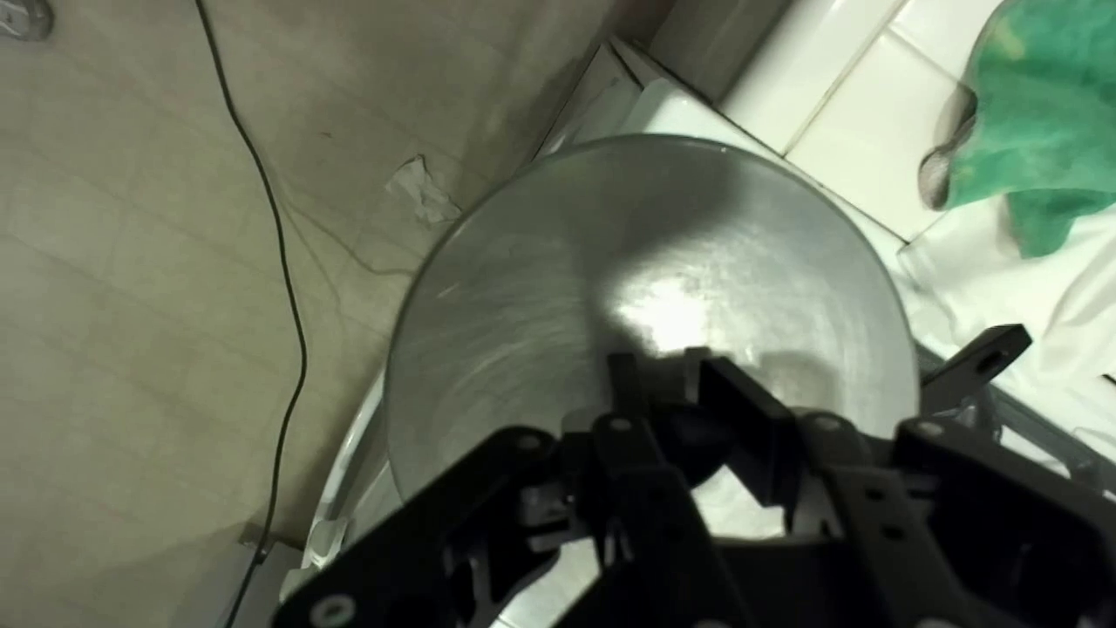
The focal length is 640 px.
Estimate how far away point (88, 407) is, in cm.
168.8
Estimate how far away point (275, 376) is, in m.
1.629
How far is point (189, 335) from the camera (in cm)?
157.7
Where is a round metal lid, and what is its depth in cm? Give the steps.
Location: (652, 247)
Edge pixels: (395, 334), (883, 269)
Apparent size = √((883 - 395)² + (334 - 269)²) = 492 px
Actual size ≈ 13.1 cm
Depth = focal length × actual size / apparent size = 640 × 13.1 / 492 = 17.0 cm
